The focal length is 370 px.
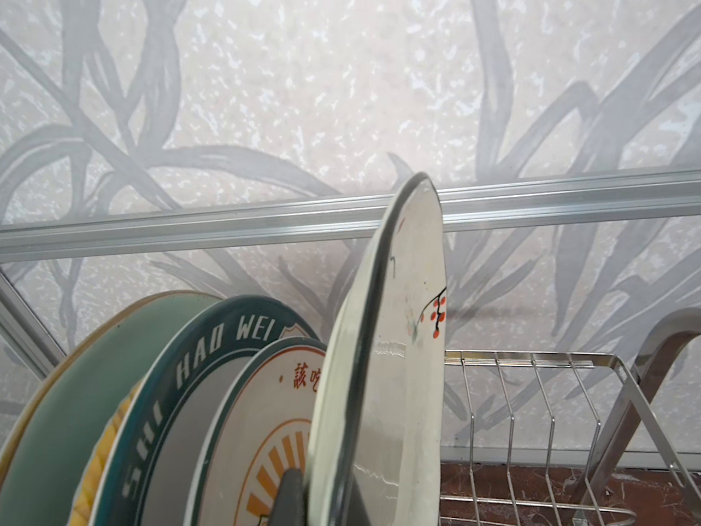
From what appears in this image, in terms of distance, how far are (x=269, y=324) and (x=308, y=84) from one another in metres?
0.21

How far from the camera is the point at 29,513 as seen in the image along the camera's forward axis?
104 millimetres

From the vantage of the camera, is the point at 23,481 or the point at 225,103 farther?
the point at 225,103

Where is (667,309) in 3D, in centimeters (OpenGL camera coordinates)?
(34.5, -4.9, -42.5)

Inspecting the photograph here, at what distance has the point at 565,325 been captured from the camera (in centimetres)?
44.4

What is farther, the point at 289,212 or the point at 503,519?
the point at 503,519

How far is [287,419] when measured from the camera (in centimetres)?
18.6

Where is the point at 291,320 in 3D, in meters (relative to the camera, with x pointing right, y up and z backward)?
(-0.037, -0.033, -0.222)

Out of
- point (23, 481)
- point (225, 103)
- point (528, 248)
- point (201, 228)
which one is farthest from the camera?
point (528, 248)

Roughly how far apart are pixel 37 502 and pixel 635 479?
0.65m

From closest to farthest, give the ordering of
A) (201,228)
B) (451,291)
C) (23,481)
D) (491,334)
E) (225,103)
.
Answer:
(23,481) → (225,103) → (201,228) → (451,291) → (491,334)

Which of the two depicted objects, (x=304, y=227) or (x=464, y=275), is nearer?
(x=304, y=227)

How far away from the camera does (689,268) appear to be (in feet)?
1.30

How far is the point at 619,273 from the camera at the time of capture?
0.40m

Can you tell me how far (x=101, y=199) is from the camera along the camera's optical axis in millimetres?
385

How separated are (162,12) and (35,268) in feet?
1.14

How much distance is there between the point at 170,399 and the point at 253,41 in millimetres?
277

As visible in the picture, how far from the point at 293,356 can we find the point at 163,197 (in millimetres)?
274

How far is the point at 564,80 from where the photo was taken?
311 millimetres

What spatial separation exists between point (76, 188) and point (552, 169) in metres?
0.47

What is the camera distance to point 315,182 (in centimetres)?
36.5

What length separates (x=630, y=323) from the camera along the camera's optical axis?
43.9 cm

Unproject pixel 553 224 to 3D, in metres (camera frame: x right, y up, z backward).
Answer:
(0.197, 0.034, -0.378)
